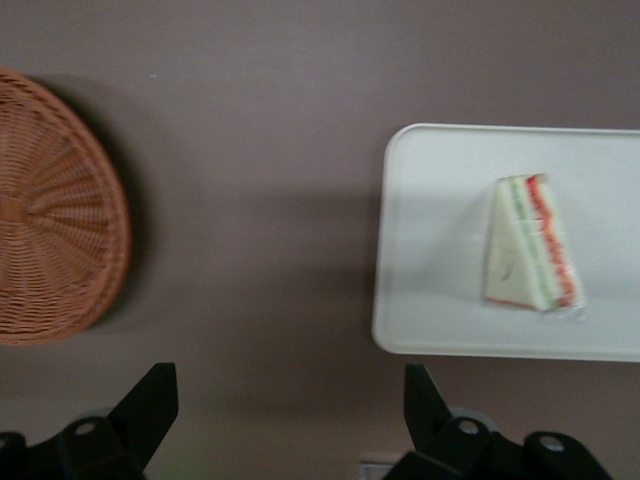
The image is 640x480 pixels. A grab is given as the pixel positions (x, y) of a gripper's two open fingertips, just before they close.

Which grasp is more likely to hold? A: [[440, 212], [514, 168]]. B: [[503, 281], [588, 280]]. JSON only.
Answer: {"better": "B", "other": "misses"}

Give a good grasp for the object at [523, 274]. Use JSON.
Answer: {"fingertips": [[506, 311], [586, 267]]}

